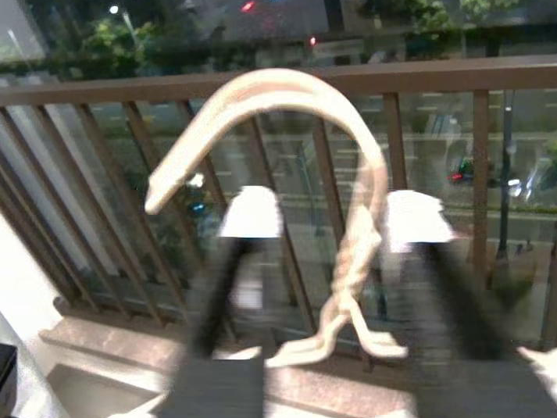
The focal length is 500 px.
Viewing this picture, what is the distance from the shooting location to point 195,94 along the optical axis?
85.8 cm

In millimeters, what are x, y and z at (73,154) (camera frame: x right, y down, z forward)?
(-471, -126, 1186)

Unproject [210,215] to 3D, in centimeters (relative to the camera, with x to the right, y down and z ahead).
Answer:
(-15.8, 1.5, 120.4)

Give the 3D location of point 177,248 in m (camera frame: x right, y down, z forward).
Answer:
(-0.265, 0.106, 1.352)

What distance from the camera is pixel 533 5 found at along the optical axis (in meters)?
0.608

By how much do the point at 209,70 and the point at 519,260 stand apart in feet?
2.028

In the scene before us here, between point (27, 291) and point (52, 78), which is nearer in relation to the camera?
point (52, 78)

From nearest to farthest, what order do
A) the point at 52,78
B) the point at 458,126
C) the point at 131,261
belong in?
the point at 458,126, the point at 52,78, the point at 131,261

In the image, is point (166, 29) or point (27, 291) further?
point (27, 291)

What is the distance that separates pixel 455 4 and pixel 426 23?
0.141 ft

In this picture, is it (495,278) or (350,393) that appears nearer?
(495,278)

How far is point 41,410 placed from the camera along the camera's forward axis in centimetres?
117.8

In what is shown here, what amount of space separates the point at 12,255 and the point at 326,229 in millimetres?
1080

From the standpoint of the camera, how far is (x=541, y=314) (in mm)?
887

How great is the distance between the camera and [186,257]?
1360mm

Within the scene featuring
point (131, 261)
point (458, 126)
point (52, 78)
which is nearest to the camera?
point (458, 126)

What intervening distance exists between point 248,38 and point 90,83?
1.138 ft

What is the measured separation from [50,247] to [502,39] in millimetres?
1405

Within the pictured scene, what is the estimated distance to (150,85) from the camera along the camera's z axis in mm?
874

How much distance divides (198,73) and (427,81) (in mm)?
401

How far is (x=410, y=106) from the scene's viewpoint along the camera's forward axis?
74.7 cm

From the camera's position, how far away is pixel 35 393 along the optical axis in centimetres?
116.8

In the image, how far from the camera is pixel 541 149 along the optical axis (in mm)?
717
